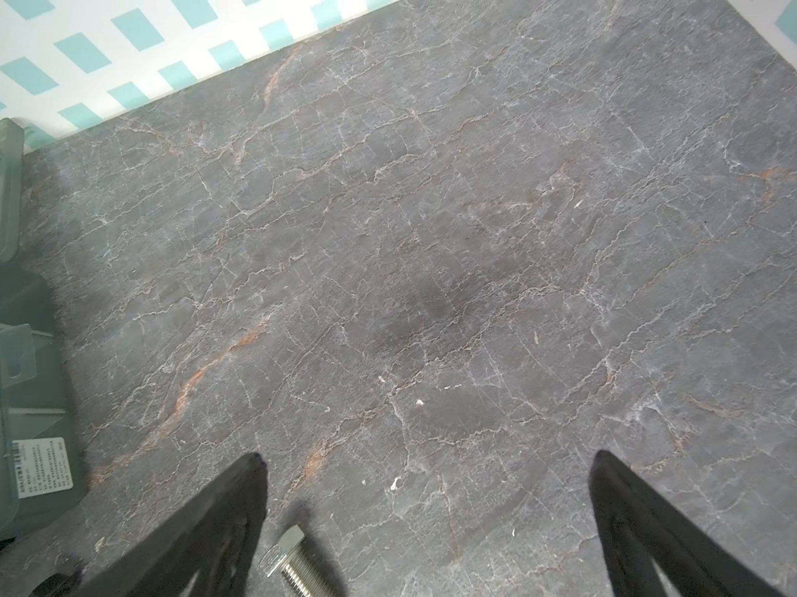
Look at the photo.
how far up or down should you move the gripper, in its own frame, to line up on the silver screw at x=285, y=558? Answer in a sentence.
The gripper's vertical error to the silver screw at x=285, y=558, expressed in its own frame, is 12.4 cm down.
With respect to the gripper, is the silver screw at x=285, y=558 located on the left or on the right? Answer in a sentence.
Relative to my fingers, the silver screw at x=285, y=558 is on my left.
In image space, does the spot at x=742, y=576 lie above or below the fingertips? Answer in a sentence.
In the camera image, the spot at x=742, y=576 is below the fingertips.
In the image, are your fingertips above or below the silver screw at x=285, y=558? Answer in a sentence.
The fingertips appear above the silver screw at x=285, y=558 in the image.
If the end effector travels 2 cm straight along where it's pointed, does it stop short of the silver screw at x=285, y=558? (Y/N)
Y
